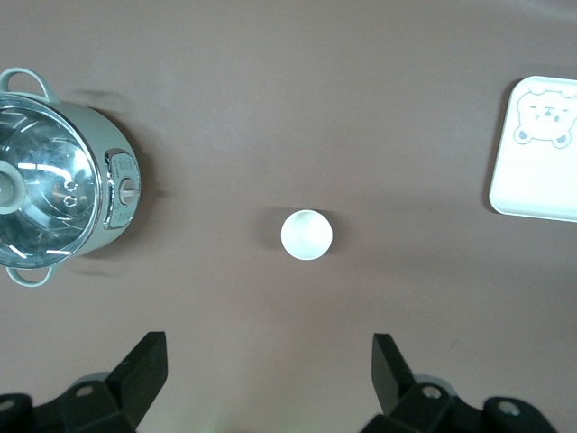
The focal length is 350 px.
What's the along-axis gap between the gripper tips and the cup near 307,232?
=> ~37.7 cm
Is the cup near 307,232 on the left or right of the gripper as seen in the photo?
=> right
